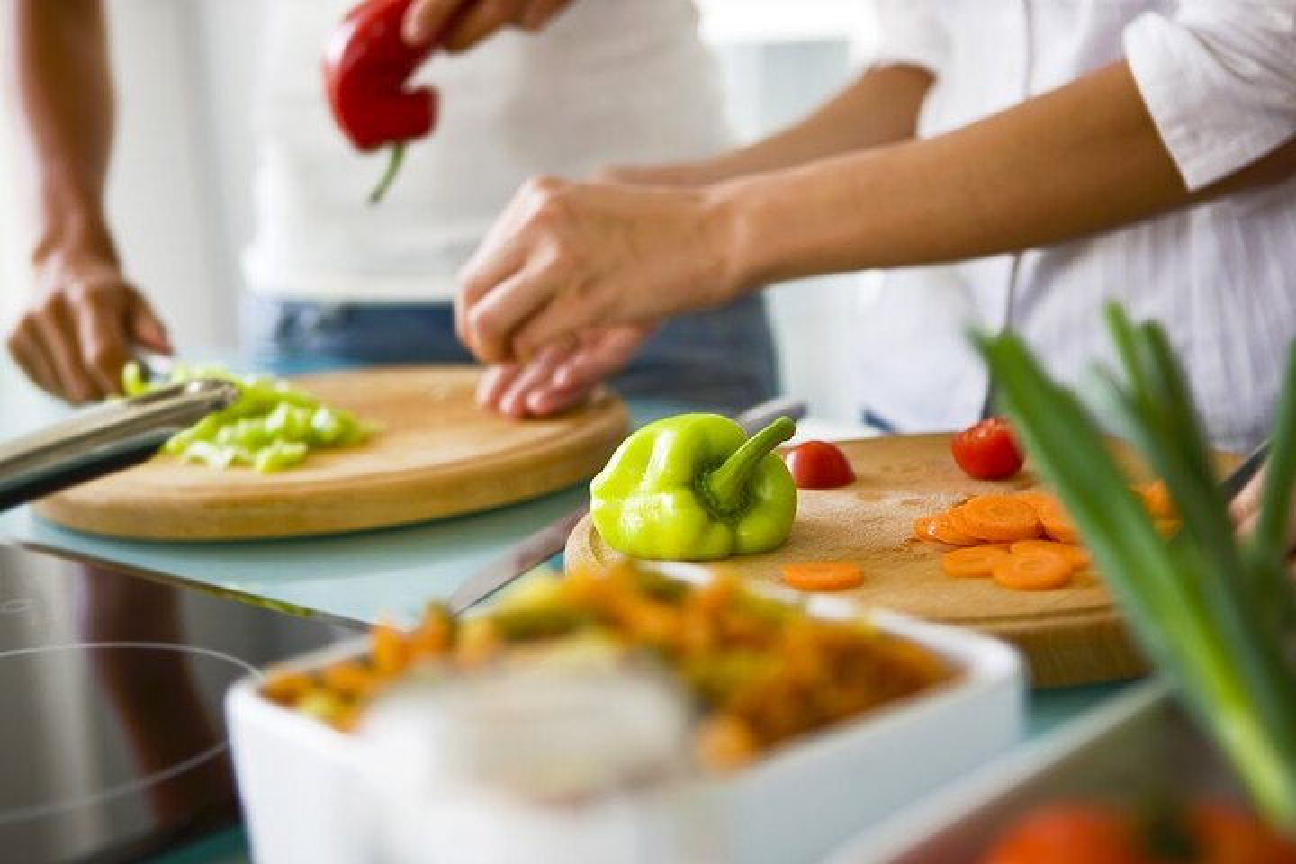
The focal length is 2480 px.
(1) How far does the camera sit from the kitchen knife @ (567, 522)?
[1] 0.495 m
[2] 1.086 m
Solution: 2
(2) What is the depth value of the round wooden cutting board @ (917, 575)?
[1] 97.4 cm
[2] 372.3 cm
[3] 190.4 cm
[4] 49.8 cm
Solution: 1
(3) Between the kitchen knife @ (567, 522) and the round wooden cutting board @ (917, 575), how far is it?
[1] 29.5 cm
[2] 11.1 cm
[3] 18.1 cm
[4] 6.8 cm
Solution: 3
